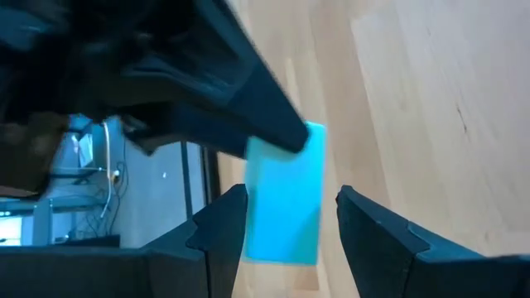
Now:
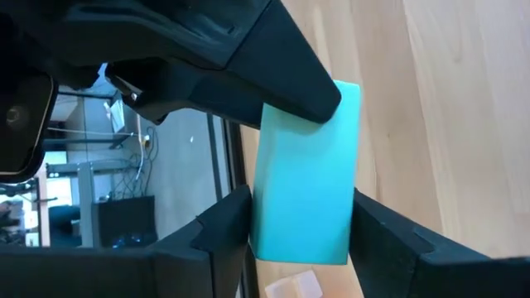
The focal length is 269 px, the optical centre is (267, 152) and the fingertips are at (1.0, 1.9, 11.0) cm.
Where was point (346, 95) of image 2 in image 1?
[315, 132]
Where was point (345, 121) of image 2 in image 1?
[315, 151]
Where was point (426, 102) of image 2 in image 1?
[381, 141]
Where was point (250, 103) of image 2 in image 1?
[236, 138]
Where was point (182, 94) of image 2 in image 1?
[181, 129]
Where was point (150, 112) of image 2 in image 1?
[148, 143]
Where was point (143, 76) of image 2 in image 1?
[149, 116]
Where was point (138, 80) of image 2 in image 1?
[144, 119]
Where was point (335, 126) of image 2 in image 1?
[308, 154]
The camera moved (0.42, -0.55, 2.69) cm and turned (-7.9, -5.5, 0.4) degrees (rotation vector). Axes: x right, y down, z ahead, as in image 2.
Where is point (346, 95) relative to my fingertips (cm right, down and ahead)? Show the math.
Same point in image 1: (315, 132)
Lens distortion: small
With the camera's turn undone = (315, 132) rotated by (7.9, 5.5, -0.4) degrees = (343, 93)
Shift in x = 343 - 346 = -3 px, too small to triangulate
Depth ≈ 9.1 cm
Right of the camera = (x - centre x) × depth / focal length = (346 - 267) × 9.1 / 269 = 2.7 cm
Down from the camera = (y - centre y) × depth / focal length = (95 - 152) × 9.1 / 269 = -1.9 cm
From the fingertips = (right, down, depth) - fingertips = (2.7, -1.9, 9.1) - (1.0, 1.9, 11.0) = (1.7, -3.8, -1.9) cm
Between the fingers? no
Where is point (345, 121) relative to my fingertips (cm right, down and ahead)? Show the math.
Same point in image 1: (315, 151)
Lens distortion: small
With the camera's turn undone = (315, 151) rotated by (7.9, 5.5, -0.4) degrees = (343, 113)
Shift in y = 113 - 121 = -8 px, too small to triangulate
Depth ≈ 9.0 cm
Right of the camera = (x - centre x) × depth / focal length = (345 - 267) × 9.0 / 269 = 2.6 cm
Down from the camera = (y - centre y) × depth / focal length = (121 - 152) × 9.0 / 269 = -1.0 cm
From the fingertips = (right, down, depth) - fingertips = (2.6, -1.0, 9.0) - (1.0, 1.9, 11.0) = (1.6, -2.9, -2.0) cm
Between the fingers? no
